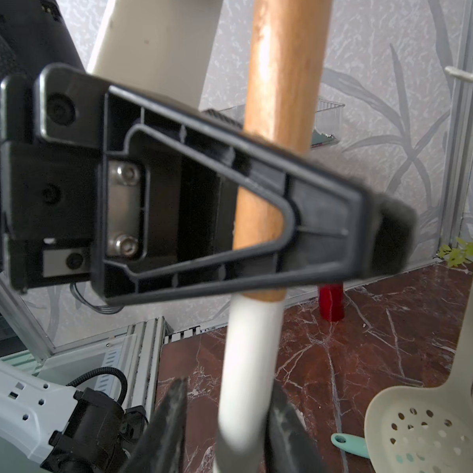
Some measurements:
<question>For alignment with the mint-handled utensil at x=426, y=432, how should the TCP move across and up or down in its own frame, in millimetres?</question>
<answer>It's 177 millimetres right and 156 millimetres down.</answer>
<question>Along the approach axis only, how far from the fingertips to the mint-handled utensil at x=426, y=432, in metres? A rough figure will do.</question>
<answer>0.08 metres along the approach axis.</answer>
